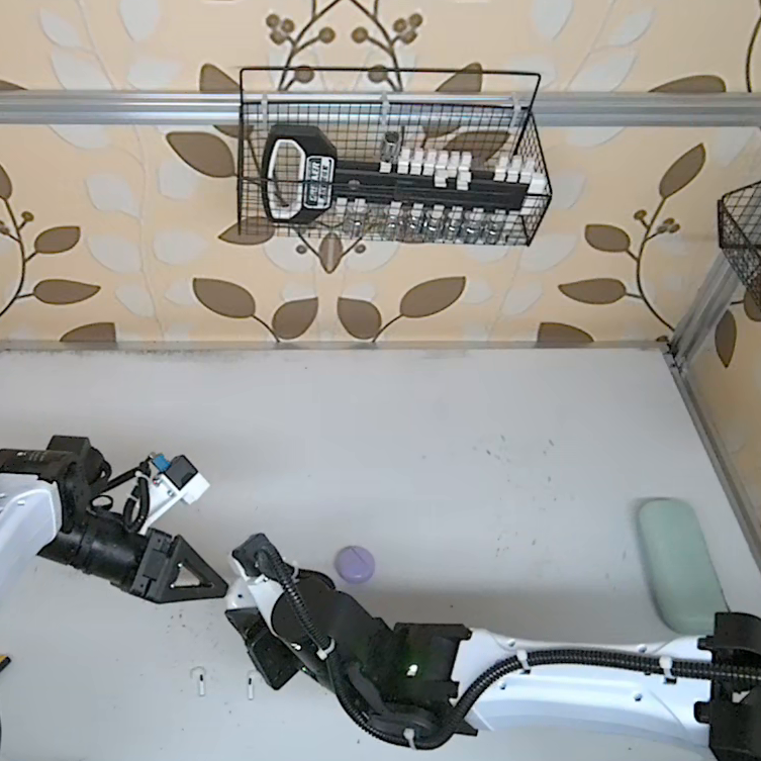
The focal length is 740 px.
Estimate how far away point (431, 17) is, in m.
0.866
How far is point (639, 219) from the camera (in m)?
1.075
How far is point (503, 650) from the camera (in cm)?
55.7
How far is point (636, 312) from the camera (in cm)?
120.6
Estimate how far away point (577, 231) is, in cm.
109.2
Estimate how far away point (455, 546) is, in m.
0.992
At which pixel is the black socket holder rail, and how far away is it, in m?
(303, 176), 0.845 m
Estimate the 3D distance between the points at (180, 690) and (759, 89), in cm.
102.5
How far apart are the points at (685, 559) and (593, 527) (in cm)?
11.4
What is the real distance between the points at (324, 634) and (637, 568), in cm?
58.6
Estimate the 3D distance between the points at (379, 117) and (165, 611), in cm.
67.6
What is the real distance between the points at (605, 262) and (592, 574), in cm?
48.5
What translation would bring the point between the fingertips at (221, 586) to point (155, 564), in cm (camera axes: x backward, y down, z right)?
6.9, -3.6, -5.8
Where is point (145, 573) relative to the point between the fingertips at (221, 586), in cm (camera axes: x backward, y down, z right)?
7.5, -2.9, -6.7
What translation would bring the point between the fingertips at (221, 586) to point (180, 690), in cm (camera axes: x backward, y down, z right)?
-9.9, 14.5, -5.7
